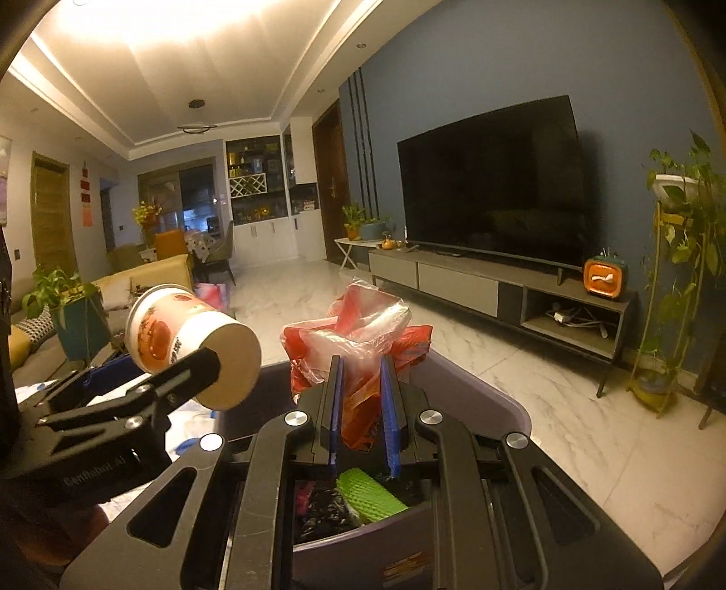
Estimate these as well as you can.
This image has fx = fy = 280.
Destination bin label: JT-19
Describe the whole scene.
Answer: A black gripper holds crumpled plastic packaging over an open bin, while another gripper at the left holds a paper cup. Behind them is a living room with a large television on a low cabinet, a sofa and several potted plants. A dining area and a lit display cabinet are visible further back.
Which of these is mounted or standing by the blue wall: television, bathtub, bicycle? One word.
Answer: Television
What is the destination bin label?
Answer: It is JT-19.
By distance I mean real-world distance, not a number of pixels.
Point (401, 135) and point (508, 103): distance?
Answer: About 3.7 ft
Taking depth into account, what's the distance between the crumpled red plastic bag located at (358, 327) and point (439, 87)?
Answer: About 7.2 ft
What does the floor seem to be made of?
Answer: It looks like glossy, marble-patterned tile.
